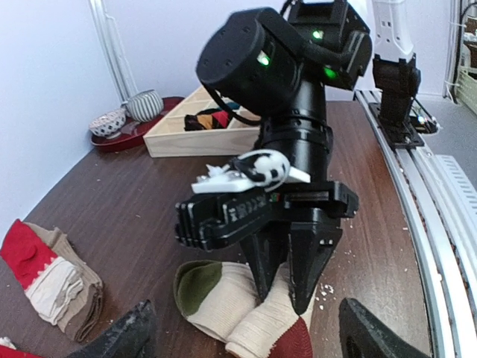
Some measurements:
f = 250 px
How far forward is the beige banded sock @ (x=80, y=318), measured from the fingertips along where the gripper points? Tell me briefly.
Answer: 6.2 cm forward.
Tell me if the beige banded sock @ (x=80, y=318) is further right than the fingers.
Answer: No.
